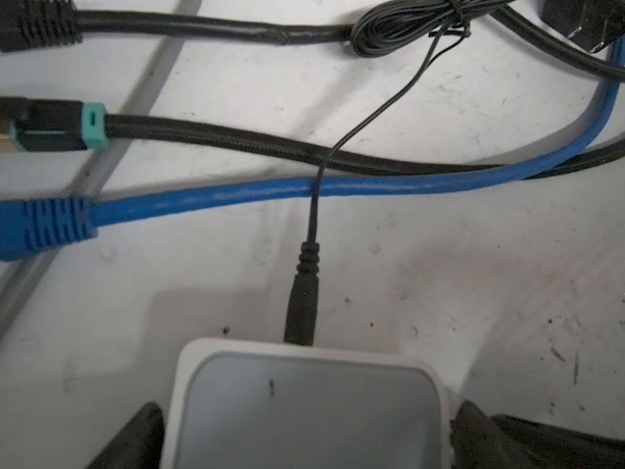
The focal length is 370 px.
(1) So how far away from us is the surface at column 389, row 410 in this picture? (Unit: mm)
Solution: 104
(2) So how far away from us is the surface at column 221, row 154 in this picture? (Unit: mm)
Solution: 123
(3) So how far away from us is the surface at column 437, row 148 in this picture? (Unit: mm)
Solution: 148
